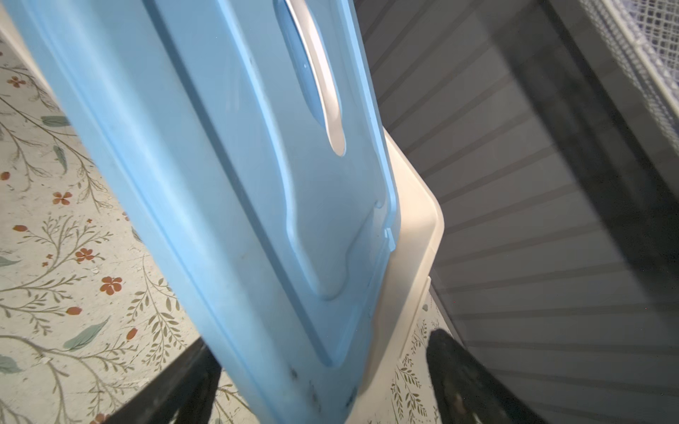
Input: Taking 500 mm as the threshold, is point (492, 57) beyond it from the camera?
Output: no
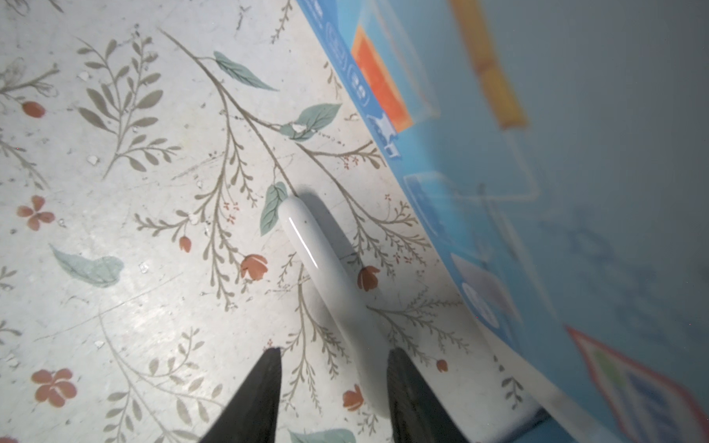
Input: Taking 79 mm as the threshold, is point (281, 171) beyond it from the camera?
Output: yes
